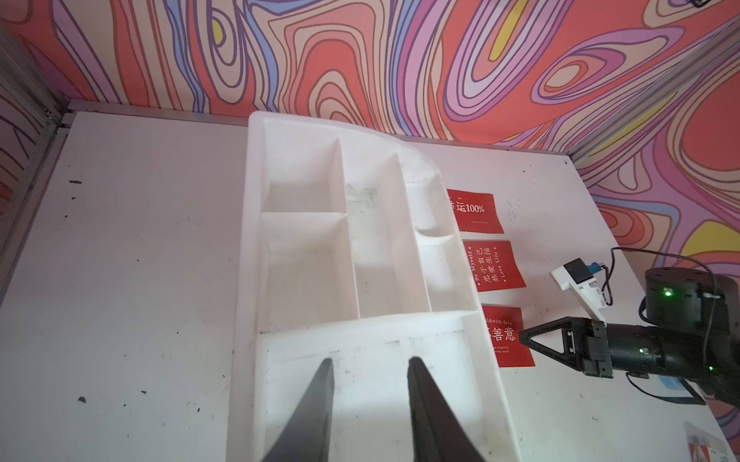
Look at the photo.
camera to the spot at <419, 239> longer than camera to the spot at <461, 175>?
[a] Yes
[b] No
b
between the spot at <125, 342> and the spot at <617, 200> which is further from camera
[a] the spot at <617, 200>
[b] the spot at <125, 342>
a
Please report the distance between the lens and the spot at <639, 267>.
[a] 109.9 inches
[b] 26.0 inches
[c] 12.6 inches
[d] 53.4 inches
b
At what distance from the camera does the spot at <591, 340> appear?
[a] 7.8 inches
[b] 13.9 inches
b
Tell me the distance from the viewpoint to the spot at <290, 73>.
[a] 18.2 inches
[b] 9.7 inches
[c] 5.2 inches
a
